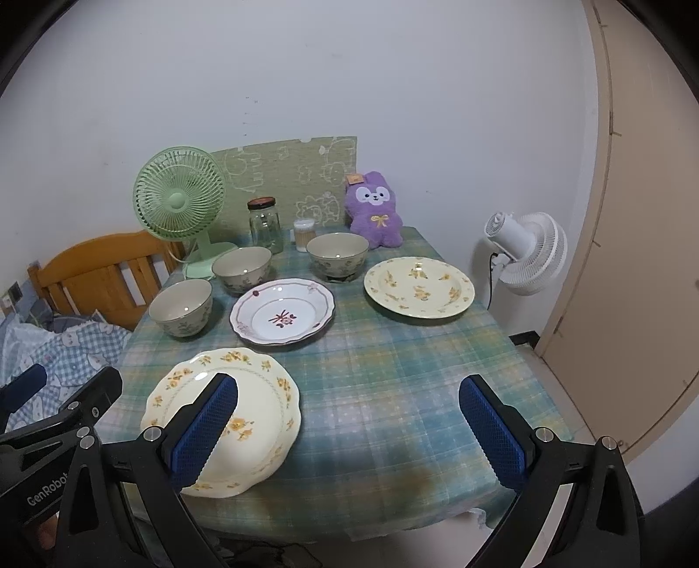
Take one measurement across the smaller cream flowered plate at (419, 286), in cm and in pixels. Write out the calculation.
Actual size: about 20.5 cm
Opposite edges: (363, 282), (475, 293)
Apparent size = sqrt((475 - 363)^2 + (293 - 282)^2) = 113 px
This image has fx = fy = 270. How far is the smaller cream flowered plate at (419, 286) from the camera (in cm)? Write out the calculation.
Depth = focal length * actual size / apparent size = 270 * 20.5 / 113 = 49.0 cm
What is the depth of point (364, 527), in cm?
19.4
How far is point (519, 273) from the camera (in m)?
0.702
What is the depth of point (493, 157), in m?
0.702
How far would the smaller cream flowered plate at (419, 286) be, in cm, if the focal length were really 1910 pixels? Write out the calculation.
Depth = focal length * actual size / apparent size = 1910 * 20.5 / 113 = 346.5 cm
